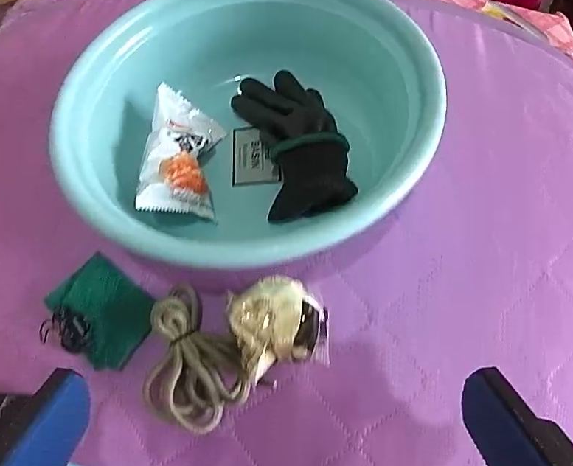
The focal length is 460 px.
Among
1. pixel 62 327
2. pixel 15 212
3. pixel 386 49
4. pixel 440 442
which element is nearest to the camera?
pixel 440 442

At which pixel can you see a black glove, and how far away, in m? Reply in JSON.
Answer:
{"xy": [295, 141], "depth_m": 0.311}

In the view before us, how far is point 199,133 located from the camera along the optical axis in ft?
1.135

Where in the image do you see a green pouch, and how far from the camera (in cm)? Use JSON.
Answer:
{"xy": [104, 313], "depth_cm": 30.9}

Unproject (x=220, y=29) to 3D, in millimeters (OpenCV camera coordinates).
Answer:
(-58, -180, 369)

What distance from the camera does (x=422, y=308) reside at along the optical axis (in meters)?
0.298

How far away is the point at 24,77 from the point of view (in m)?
0.435

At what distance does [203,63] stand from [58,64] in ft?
0.641

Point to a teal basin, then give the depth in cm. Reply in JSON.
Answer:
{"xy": [66, 141], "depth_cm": 27.4}

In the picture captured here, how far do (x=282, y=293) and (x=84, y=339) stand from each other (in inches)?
5.70

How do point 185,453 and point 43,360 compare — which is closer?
point 185,453

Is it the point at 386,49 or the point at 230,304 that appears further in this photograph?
the point at 386,49

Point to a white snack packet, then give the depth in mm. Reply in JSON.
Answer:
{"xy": [178, 164], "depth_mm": 310}

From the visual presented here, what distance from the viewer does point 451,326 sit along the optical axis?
0.949ft

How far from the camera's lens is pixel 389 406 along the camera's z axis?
27.0cm

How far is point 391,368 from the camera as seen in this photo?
282 millimetres

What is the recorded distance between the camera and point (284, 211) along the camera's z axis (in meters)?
0.324

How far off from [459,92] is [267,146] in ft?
0.626

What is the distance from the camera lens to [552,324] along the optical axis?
0.915ft

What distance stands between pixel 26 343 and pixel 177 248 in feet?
0.604

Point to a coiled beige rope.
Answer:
(192, 370)

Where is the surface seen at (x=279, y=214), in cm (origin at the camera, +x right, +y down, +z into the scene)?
(-0.5, -1.4, 32.8)
